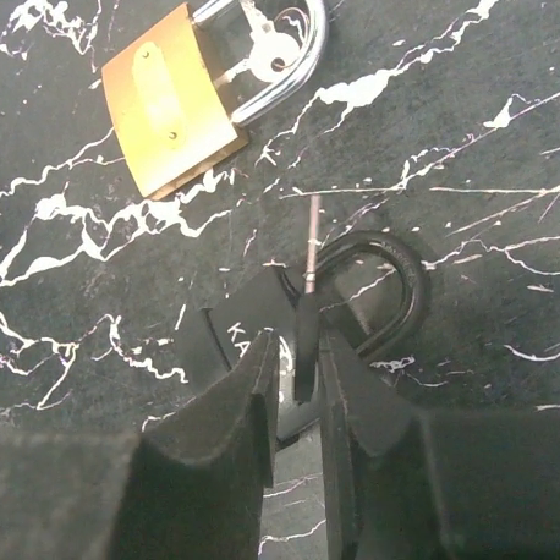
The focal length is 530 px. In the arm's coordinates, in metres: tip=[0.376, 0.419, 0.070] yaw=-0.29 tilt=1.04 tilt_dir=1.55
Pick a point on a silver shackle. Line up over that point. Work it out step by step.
Silver shackle: pixel (217, 6)
Going straight down, the gripper lands at: (353, 337)
Error right in the image ~ -0.050 m
Error up in the image ~ 0.133 m
Image right, in the arm's axes = (cos(yaw), sin(yaw)) = (cos(-0.29), sin(-0.29)) = (0.958, -0.286)
Image up, in the arm's axes = (-sin(yaw), cos(yaw)) = (0.286, 0.958)
Move = error right * image right + error up * image up = -0.050 * (0.958, -0.286) + 0.133 * (0.286, 0.958) = (-0.010, 0.142) m
Goal = tip + move = (0.376, 0.419) + (-0.010, 0.142) = (0.366, 0.561) m
Length of the move = sqrt((-0.010)**2 + 0.142**2) = 0.142 m
Lined up to begin with (within 0.02 m)? 0.142 >= 0.02, so no
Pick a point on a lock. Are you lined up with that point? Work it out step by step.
Lock: pixel (166, 92)
Going straight down, the gripper lands at: (353, 337)
Error right in the image ~ -0.070 m
Error up in the image ~ 0.098 m
Image right, in the arm's axes = (cos(yaw), sin(yaw)) = (cos(-0.29), sin(-0.29)) = (0.958, -0.286)
Image up, in the arm's axes = (-sin(yaw), cos(yaw)) = (0.286, 0.958)
Move = error right * image right + error up * image up = -0.070 * (0.958, -0.286) + 0.098 * (0.286, 0.958) = (-0.039, 0.114) m
Goal = tip + move = (0.376, 0.419) + (-0.039, 0.114) = (0.337, 0.533) m
Length of the move = sqrt((-0.039)**2 + 0.114**2) = 0.120 m
Lined up (within 0.02 m)? 0.120 >= 0.02, so no
